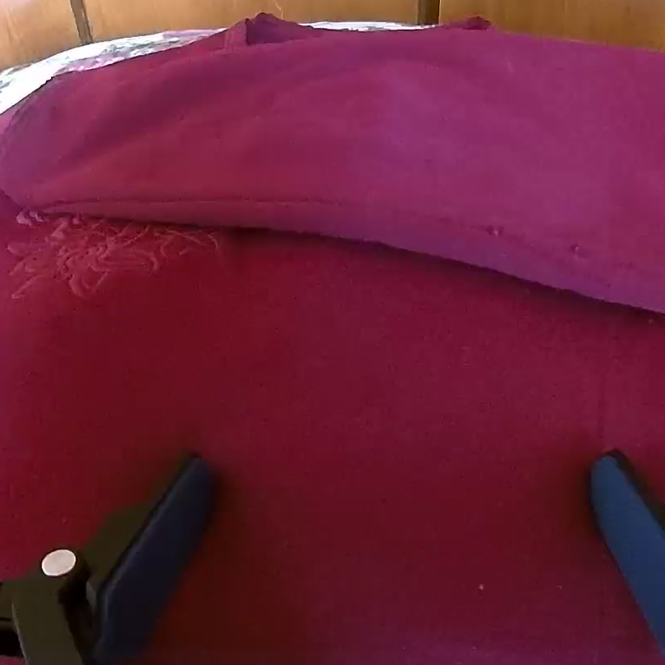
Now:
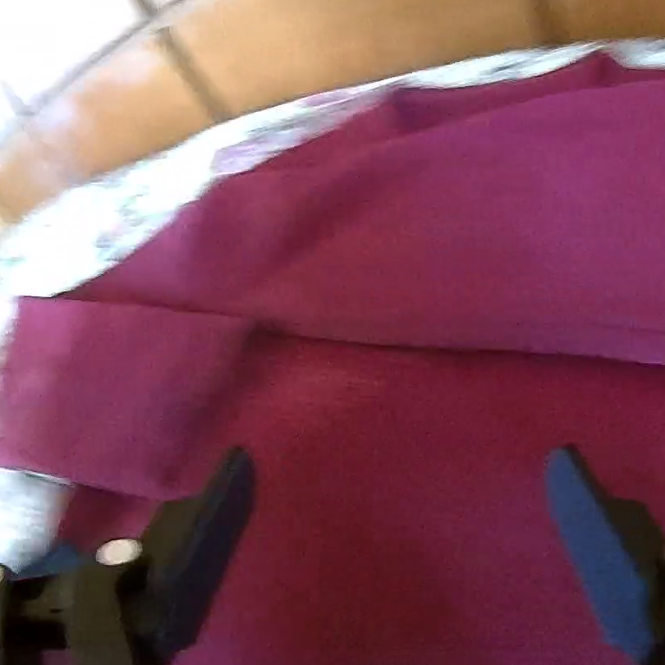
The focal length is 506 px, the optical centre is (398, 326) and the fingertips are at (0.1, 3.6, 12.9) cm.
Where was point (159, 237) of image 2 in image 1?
out of view
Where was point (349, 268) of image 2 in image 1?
[174, 152]
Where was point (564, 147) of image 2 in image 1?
[418, 67]
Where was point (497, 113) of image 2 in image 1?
[355, 40]
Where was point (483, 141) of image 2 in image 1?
[334, 54]
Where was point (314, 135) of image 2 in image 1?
[172, 51]
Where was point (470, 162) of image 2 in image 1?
[318, 70]
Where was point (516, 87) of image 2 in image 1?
[382, 35]
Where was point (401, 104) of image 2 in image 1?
[264, 30]
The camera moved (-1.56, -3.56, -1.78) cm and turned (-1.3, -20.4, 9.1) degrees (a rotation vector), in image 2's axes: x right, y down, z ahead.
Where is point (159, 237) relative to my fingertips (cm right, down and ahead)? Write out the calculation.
Match in image 1: out of view, so can't triangulate
Depth by eye ~ 31.7 cm
Right of the camera ~ -16.5 cm
Down from the camera ~ -6.2 cm
Offset = (right, down, depth) - fingertips = (-16.5, -6.2, 31.7) - (0.1, 3.6, 12.9) = (-16.6, -9.8, 18.8) cm
Between the fingers? no
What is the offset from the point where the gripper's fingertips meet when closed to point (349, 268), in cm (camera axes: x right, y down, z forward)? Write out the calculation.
Match in image 1: (174, 152)
Lens distortion: too large to triangulate
Depth by eye ~ 21.9 cm
Right of the camera = (x - centre x) * depth / focal length = (349 - 398) * 21.9 / 506 = -2.1 cm
Down from the camera = (y - centre y) * depth / focal length = (268 - 326) * 21.9 / 506 = -2.5 cm
Offset = (right, down, depth) - fingertips = (-2.1, -2.5, 21.9) - (0.1, 3.6, 12.9) = (-2.2, -6.1, 9.0) cm
Between the fingers? no
